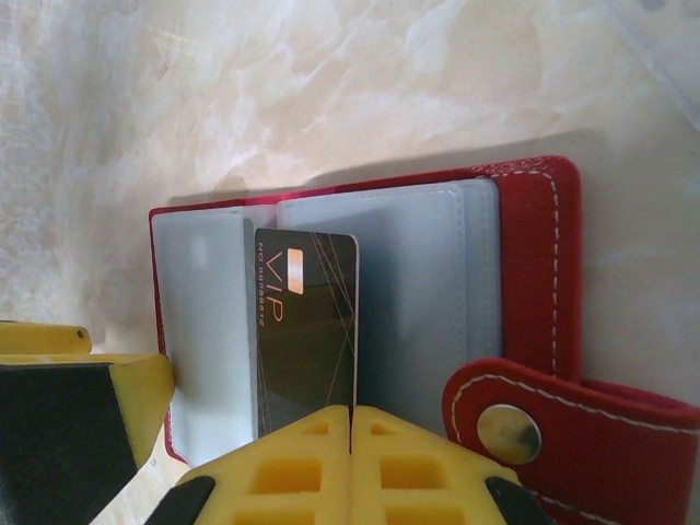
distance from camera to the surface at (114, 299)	22.7 centimetres
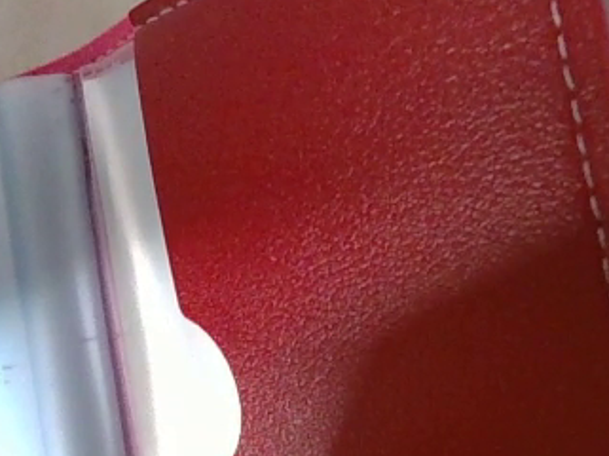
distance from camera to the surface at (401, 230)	8.0 centimetres
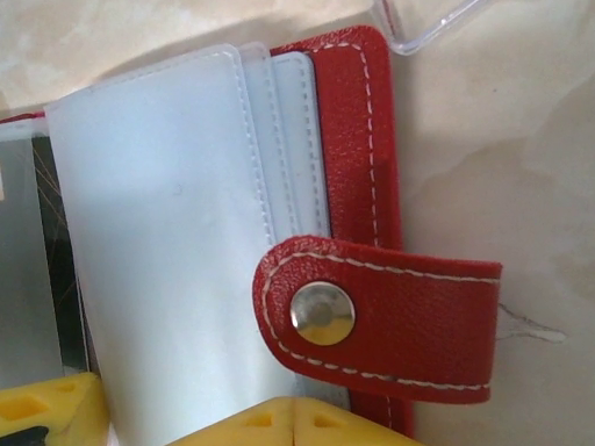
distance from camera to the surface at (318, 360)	6.8 centimetres
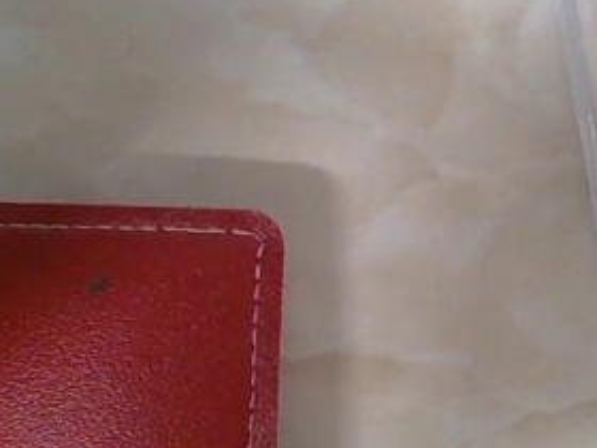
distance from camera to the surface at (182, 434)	11.7 centimetres
